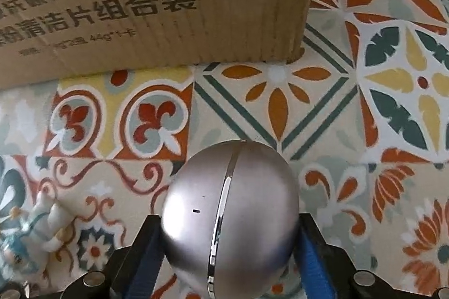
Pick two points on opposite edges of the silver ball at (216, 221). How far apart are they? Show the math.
Actual size ≈ 5.0 cm
Edges: (162, 221), (297, 221)
Size in pixels = 297 - 162 = 135 px
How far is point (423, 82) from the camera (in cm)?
14.9
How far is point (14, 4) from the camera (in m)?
0.094
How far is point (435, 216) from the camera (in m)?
0.126
